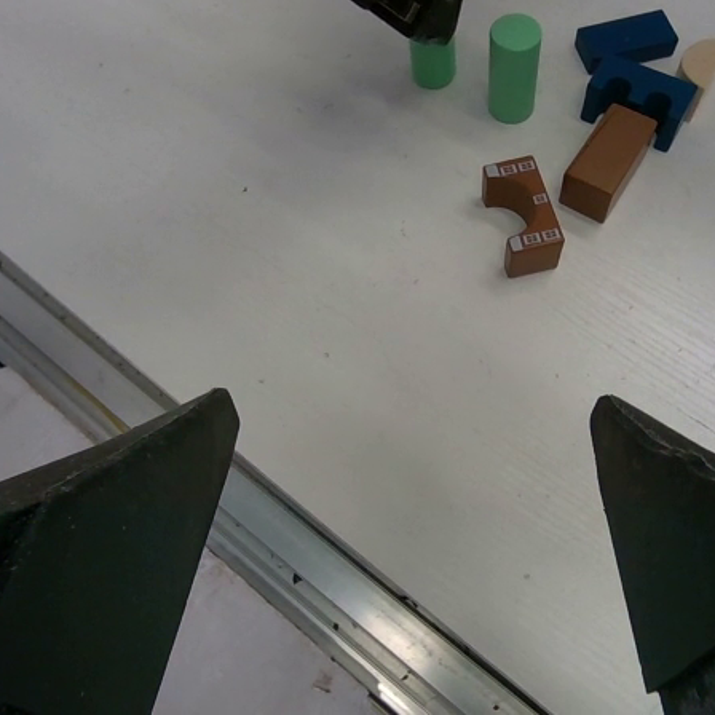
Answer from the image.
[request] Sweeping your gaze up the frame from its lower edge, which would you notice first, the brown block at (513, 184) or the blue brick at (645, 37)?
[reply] the brown block
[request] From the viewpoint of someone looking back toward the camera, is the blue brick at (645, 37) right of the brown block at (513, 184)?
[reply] no
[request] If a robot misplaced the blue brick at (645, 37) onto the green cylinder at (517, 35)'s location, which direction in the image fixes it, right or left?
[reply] right
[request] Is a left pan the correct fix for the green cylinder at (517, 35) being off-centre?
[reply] no
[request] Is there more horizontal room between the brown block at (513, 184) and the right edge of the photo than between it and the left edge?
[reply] no
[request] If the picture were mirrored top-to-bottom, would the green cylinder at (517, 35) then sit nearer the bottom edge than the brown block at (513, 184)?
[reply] yes
